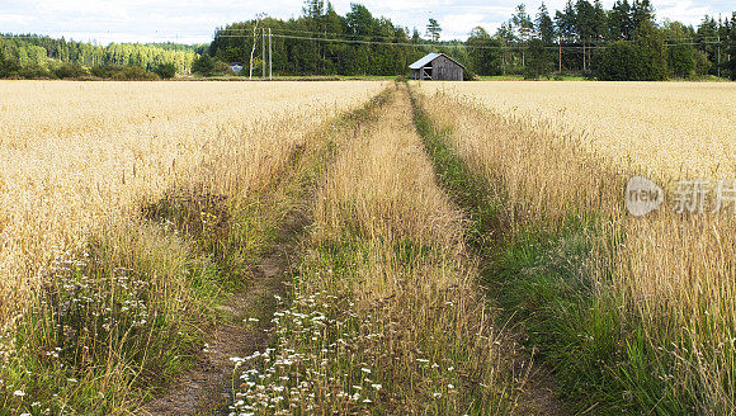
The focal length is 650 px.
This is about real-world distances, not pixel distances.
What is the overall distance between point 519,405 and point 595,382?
2.29 feet

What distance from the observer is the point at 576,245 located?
6356 mm

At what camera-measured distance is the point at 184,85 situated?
5956cm

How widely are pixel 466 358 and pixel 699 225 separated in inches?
90.7

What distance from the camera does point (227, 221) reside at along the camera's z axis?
7.72 metres

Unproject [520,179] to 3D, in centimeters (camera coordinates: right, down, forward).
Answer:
(210, -39, 889)

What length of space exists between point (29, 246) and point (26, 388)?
6.16 ft

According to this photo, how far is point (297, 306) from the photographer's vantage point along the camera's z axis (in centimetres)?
571

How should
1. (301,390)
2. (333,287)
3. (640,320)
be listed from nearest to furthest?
(301,390), (640,320), (333,287)

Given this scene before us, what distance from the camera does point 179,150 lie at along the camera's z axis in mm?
10399

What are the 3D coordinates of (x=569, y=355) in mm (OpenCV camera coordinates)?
(1479, 1086, 4763)

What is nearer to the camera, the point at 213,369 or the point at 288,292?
the point at 213,369

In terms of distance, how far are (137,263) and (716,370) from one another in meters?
4.62

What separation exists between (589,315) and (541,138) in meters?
7.87

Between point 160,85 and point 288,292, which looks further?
point 160,85

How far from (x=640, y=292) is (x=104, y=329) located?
152 inches

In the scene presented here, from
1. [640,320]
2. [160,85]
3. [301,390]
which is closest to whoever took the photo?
[301,390]

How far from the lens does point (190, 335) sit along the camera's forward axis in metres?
5.41

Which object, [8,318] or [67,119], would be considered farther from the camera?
[67,119]

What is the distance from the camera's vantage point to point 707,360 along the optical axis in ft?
11.6

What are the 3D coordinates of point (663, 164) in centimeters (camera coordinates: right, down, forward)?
(389, -58, 843)

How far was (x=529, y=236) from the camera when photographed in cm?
739

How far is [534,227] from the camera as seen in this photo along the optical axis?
24.8 ft
